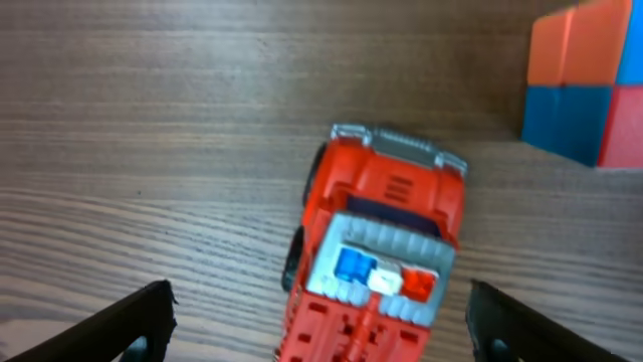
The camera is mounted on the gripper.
Check the wrist cam and decide if the hand goes up or down to aim at the red truck at (377, 241).
Answer:
Up.
Tell me whether the red truck at (377, 241) is left or right of the end effector.
Answer:
Right.
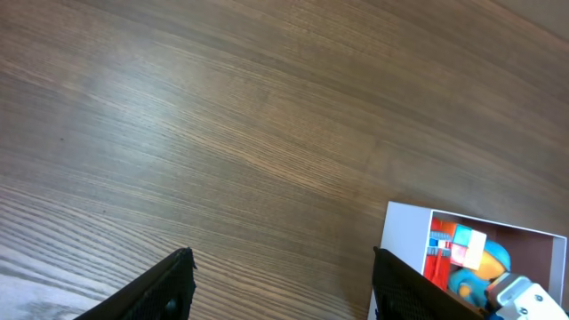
Tell me whether the container at (404, 236) is left or right of the end effector.
Answer:
Right.
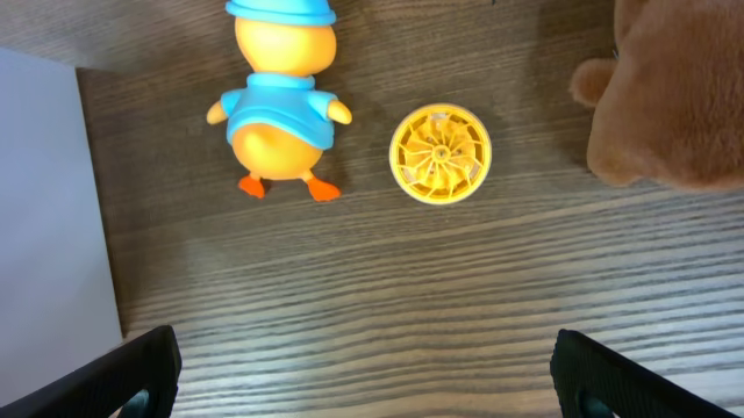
Tell me whether the duck at (279, 105) is left or right of the end effector.
Answer:
Left.
